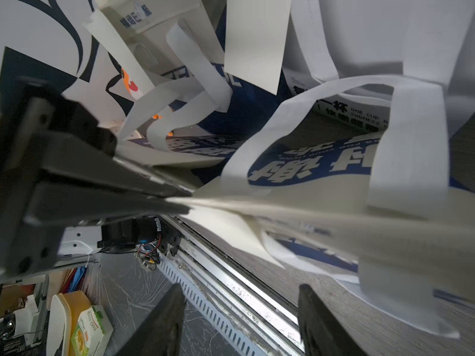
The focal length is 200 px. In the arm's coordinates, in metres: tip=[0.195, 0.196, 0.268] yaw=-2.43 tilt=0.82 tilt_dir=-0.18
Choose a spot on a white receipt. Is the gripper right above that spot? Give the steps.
White receipt: at (258, 20)
Going straight down, the gripper lands at: (342, 237)
Gap right in the picture ≈ -0.020 m
Gap up in the picture ≈ 0.188 m
Picture right, in the arm's axes = (cos(yaw), sin(yaw)) = (cos(-2.43), sin(-2.43)) = (-0.757, -0.653)
Picture up, in the arm's axes = (-sin(yaw), cos(yaw)) = (0.653, -0.757)
Move = gap right * picture right + gap up * picture up = -0.020 * (-0.757, -0.653) + 0.188 * (0.653, -0.757) = (0.138, -0.129) m
Goal = tip + move = (0.195, 0.196) + (0.138, -0.129) = (0.333, 0.067) m
Length of the move = sqrt(0.138^2 + (-0.129)^2) = 0.189 m
Lined up (within 0.02 m)? 0.189 >= 0.02, so no
